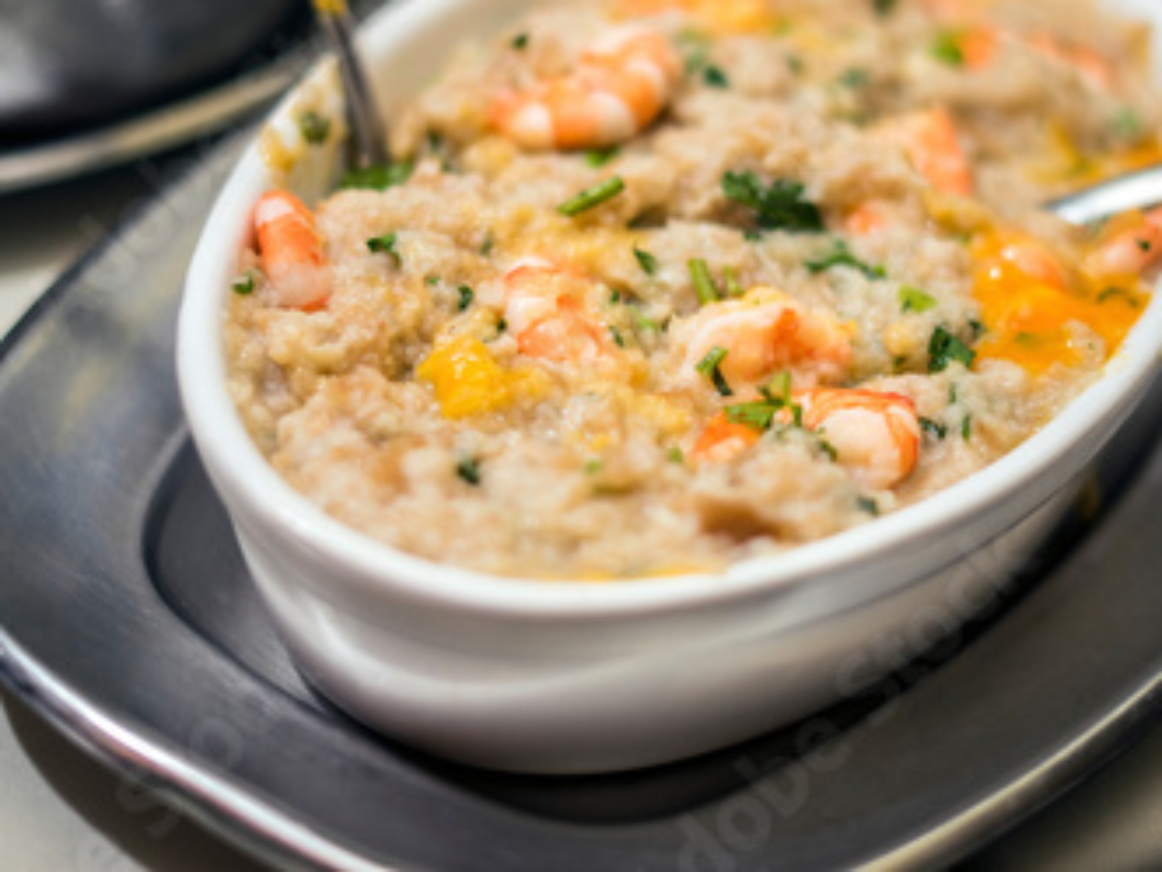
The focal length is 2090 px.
> how far the rice dish at (708, 257) from the white ceramic bowl at (698, 621)
about 8.5cm
> Give me the range from the camera to the rice dish at (708, 257).
about 38.4cm
> Point (351, 64) — depth?
about 40.8cm
> Estimate depth: the white ceramic bowl at (698, 621).
about 32.2cm
